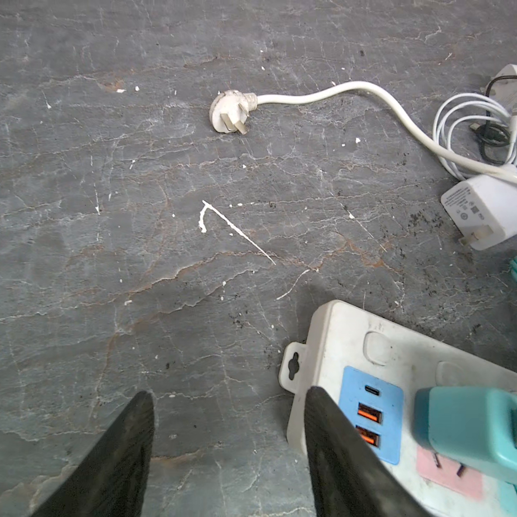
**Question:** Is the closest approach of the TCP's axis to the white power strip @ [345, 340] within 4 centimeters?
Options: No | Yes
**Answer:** No

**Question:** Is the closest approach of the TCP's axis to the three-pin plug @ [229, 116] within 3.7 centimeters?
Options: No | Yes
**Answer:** No

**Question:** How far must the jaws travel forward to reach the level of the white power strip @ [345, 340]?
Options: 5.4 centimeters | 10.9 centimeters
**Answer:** 5.4 centimeters

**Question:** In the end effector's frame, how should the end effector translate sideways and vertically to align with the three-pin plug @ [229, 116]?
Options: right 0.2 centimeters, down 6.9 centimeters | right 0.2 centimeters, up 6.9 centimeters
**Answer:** right 0.2 centimeters, up 6.9 centimeters

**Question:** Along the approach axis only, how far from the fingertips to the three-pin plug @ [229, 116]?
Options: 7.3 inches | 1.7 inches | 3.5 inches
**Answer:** 7.3 inches

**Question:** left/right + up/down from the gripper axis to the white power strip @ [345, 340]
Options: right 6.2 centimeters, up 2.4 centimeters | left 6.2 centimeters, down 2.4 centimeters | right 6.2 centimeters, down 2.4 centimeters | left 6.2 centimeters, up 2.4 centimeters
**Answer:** right 6.2 centimeters, down 2.4 centimeters

